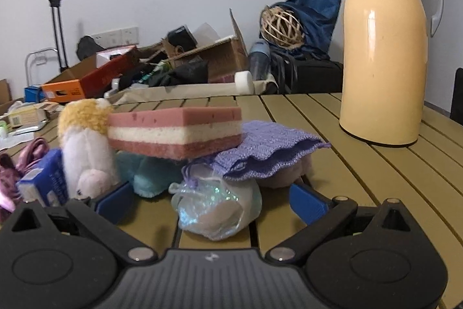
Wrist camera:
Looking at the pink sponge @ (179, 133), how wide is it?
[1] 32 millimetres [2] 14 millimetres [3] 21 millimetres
[1] 32 millimetres
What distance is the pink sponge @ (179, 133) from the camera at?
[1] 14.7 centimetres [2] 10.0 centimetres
[1] 14.7 centimetres
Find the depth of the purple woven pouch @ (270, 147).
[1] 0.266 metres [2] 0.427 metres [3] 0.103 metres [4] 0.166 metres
[4] 0.166 metres
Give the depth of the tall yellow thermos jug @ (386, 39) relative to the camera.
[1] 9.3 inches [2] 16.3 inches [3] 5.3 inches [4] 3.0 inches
[1] 9.3 inches
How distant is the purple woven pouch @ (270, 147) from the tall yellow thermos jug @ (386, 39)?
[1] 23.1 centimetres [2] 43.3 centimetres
[1] 23.1 centimetres
